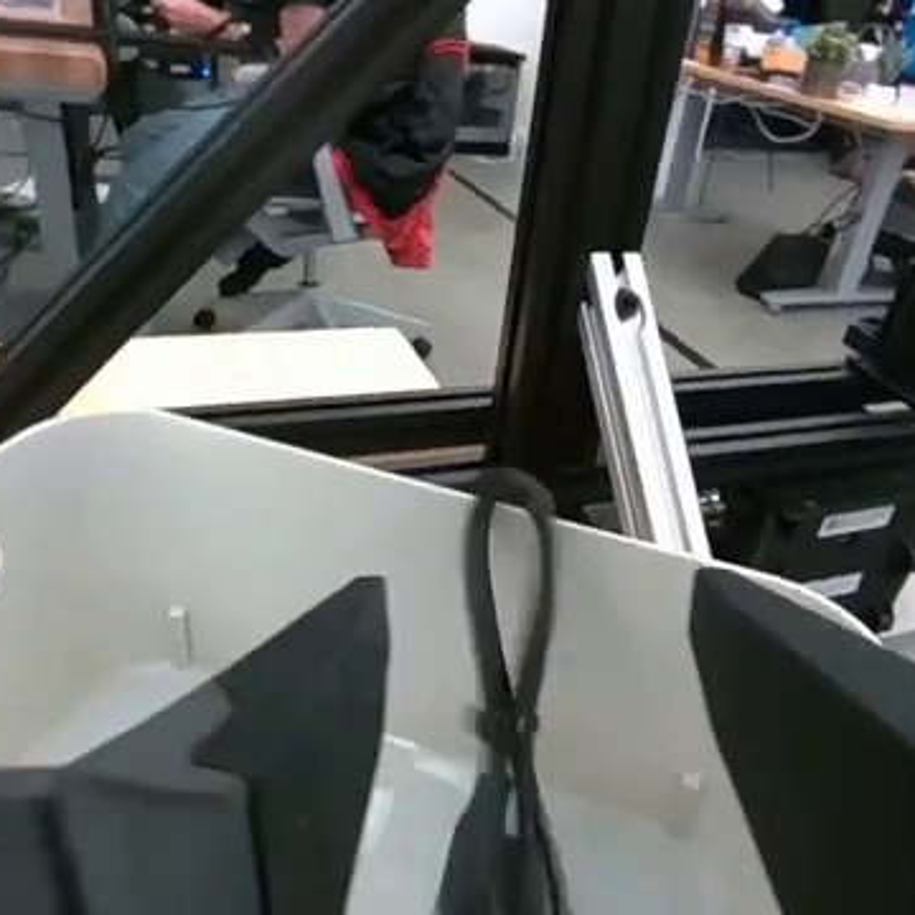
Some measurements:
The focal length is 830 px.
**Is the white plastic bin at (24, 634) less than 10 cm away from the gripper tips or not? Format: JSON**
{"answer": false}

